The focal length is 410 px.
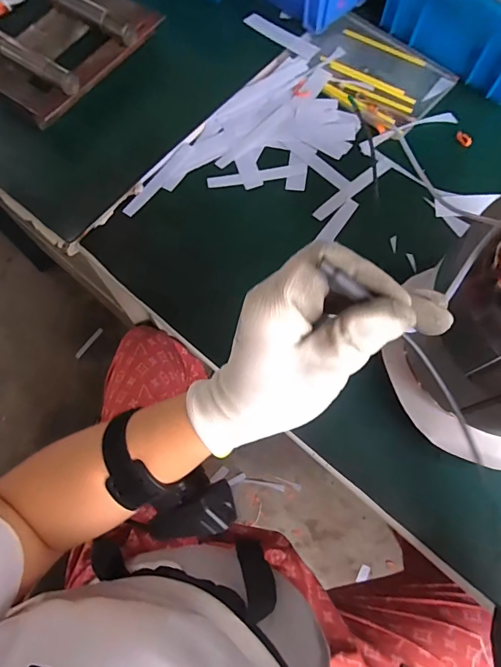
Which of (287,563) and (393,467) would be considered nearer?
(393,467)

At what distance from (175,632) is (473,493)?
0.870 feet

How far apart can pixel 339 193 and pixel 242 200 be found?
105mm

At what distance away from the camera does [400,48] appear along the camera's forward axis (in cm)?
52.7

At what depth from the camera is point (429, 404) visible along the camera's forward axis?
1.193ft

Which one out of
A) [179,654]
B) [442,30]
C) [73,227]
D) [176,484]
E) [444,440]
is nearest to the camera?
[179,654]

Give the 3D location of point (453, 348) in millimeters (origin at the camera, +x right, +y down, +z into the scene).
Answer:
(134, 10, 277)

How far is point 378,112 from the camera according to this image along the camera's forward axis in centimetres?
48.6

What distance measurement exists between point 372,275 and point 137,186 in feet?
1.125

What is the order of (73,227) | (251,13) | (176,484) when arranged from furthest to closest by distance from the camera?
(251,13)
(73,227)
(176,484)

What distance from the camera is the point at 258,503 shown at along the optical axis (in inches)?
41.51

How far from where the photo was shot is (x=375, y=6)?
1.733 ft

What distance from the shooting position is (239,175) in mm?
459

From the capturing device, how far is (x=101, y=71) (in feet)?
1.538

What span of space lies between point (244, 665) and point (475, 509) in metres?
0.223

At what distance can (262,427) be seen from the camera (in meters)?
0.235

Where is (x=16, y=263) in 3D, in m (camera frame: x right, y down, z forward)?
(-0.783, -0.234, 1.326)

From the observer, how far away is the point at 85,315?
1.279 metres

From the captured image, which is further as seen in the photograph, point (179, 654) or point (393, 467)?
point (393, 467)

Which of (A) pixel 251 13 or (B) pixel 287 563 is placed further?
(A) pixel 251 13

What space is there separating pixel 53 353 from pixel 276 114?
3.410 ft

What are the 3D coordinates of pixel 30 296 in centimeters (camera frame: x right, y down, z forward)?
(-71.3, -12.1, 128.3)

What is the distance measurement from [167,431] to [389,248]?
30.2 centimetres
